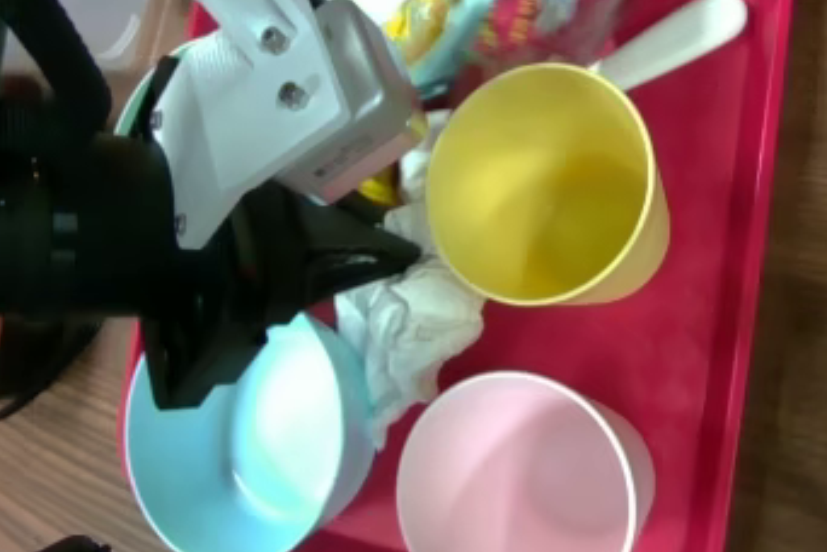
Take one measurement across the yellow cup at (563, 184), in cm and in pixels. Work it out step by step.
True span: about 8.1 cm
Edges: (429, 219), (654, 162)
Apparent span = sqrt((654 - 429)^2 + (219 - 162)^2) = 232 px
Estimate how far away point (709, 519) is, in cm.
27.9
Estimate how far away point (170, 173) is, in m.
0.221
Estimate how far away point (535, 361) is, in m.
0.326
